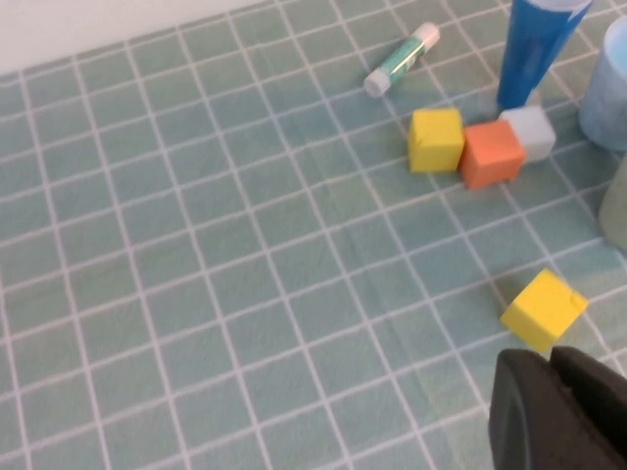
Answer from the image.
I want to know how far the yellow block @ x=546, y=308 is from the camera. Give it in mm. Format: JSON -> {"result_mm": 390}
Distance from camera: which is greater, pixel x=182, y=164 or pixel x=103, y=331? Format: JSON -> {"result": "pixel x=182, y=164"}
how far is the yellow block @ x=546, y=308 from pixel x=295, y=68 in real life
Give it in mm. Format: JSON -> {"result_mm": 309}
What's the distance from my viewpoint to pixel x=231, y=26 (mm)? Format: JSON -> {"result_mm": 581}
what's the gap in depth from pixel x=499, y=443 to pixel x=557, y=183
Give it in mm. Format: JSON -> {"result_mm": 360}
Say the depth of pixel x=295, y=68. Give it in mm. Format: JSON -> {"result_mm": 550}
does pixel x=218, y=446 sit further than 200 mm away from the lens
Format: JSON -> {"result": true}
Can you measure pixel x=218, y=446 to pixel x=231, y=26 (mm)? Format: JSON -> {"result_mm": 391}
